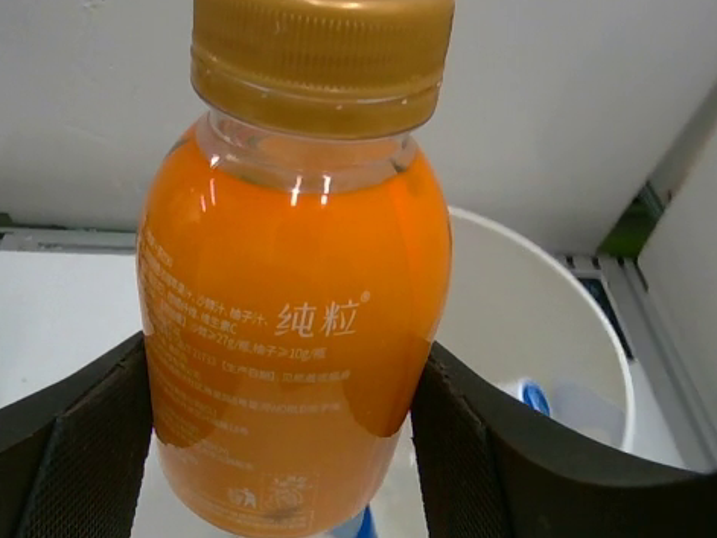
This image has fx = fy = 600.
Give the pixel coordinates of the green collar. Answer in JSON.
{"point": null}
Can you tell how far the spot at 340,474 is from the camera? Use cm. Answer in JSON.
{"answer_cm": 12.1}
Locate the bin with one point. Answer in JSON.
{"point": [538, 317]}
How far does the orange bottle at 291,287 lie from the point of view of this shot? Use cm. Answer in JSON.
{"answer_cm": 9.0}
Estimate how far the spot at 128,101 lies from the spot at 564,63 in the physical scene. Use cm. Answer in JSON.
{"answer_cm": 40.5}
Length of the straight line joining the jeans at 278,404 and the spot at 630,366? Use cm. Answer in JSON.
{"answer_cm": null}
